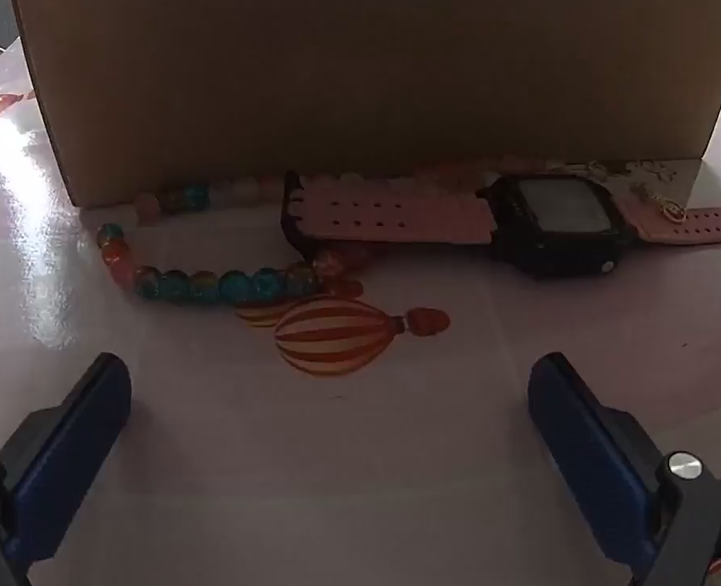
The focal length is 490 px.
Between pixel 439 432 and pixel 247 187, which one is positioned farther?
pixel 247 187

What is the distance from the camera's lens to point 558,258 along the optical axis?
0.107m

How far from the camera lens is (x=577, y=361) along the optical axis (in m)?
0.096

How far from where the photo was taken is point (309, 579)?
0.067m

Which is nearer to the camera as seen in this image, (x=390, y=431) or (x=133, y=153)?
(x=390, y=431)

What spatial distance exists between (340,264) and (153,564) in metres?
0.072

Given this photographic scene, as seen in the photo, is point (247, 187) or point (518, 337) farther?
point (247, 187)

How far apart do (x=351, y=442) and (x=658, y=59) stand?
0.464 ft

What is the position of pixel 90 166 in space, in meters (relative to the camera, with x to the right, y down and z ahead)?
(-0.073, -0.033, 0.115)

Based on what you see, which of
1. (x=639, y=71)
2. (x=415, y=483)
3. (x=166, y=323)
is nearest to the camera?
(x=415, y=483)

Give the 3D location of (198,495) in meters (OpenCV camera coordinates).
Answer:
(-0.027, 0.035, 0.076)

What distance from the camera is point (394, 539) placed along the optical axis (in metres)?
0.072

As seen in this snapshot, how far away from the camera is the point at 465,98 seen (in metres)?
0.121

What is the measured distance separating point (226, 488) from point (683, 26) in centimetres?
17.3

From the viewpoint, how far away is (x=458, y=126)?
0.419 feet

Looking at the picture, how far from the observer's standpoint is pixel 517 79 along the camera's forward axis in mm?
120

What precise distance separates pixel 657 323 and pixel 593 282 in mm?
20

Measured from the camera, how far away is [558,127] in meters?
0.134

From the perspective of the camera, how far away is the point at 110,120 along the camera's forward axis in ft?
0.352

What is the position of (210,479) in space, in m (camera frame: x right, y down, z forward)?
(-0.025, 0.033, 0.078)

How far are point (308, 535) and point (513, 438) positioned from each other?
0.040m

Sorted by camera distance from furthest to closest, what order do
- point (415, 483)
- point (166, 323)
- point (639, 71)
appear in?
point (639, 71)
point (166, 323)
point (415, 483)
